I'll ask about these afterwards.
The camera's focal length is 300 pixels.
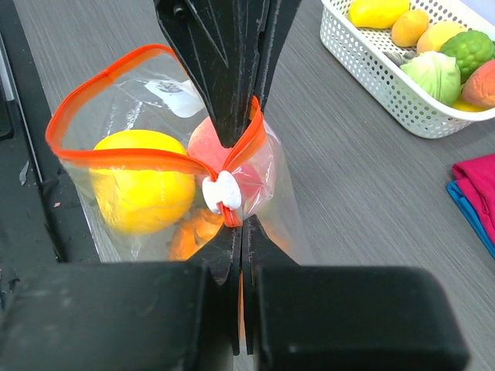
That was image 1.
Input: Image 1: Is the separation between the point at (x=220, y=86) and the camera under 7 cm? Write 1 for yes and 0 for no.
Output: 0
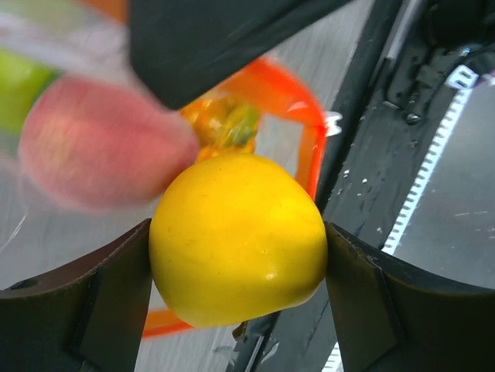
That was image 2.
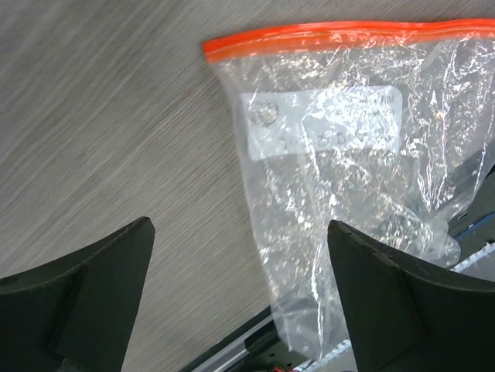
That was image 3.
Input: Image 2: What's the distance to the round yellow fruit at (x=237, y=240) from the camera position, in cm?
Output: 10.7 cm
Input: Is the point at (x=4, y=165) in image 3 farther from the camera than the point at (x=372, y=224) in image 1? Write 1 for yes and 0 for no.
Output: 0
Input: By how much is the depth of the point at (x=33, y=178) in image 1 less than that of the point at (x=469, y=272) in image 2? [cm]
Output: 7.1 cm
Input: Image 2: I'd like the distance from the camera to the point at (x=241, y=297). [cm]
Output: 10.6 cm
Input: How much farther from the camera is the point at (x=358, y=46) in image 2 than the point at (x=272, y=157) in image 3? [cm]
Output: 7.2 cm
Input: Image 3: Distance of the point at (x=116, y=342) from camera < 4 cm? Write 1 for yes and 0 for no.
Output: 0
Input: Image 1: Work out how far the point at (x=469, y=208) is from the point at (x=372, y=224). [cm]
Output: 14.3 cm
